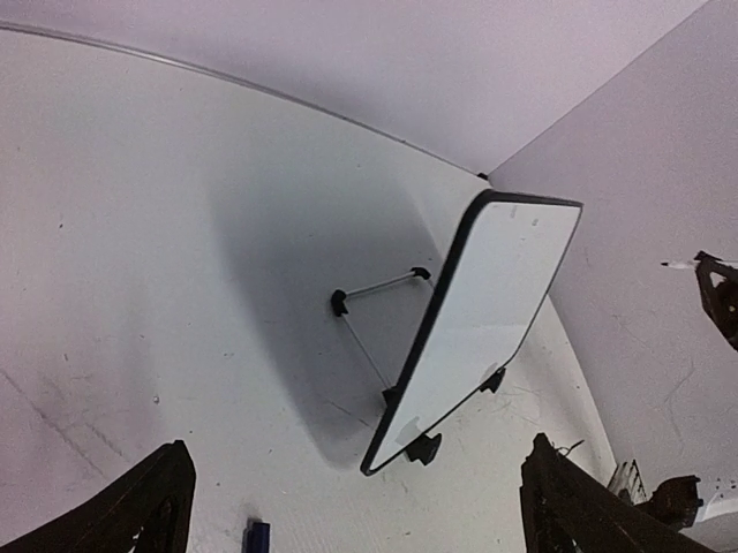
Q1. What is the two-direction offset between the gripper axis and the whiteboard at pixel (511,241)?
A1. 9.3 cm right and 0.4 cm up, roughly.

